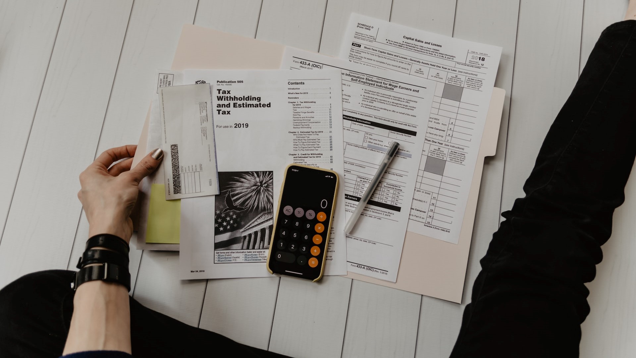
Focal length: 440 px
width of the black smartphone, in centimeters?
About 7.4 centimeters.

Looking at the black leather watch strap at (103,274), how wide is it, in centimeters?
1.9 centimeters

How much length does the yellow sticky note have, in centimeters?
It comes to about 7.5 centimeters.

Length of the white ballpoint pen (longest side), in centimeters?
Somewhere around 13.6 centimeters.

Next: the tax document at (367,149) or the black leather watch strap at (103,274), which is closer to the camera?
It looks like the black leather watch strap is nearer.

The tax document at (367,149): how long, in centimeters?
I'd say 28.8 centimeters.

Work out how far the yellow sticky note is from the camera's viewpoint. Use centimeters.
Its depth is about 56.4 centimeters.

